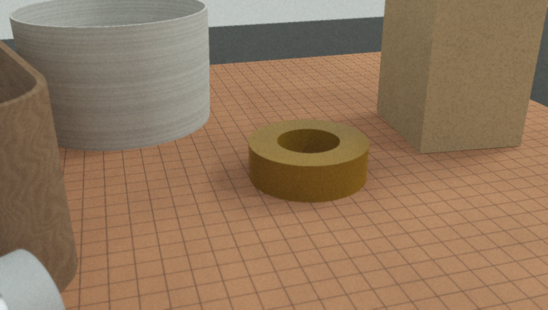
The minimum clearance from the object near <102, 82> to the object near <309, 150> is 5.7 cm.
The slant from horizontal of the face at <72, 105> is 88 degrees.
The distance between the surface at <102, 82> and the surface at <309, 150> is 11.7 cm.
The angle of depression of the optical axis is 24 degrees.
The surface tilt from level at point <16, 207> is 90 degrees.
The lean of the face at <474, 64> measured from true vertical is 0 degrees.
